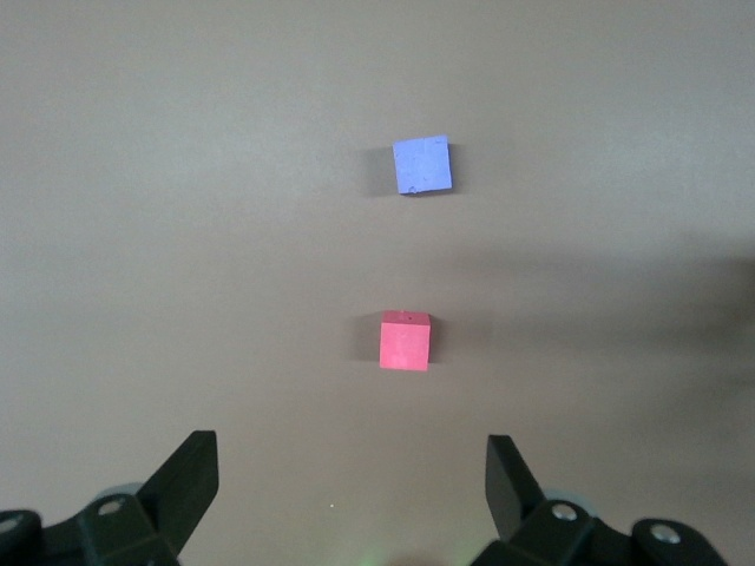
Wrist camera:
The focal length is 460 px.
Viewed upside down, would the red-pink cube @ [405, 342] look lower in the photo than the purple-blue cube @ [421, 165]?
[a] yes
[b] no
b
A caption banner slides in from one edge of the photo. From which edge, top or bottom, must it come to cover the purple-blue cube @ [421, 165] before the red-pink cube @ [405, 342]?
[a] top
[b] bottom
a
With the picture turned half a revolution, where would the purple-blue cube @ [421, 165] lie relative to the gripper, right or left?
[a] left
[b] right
a
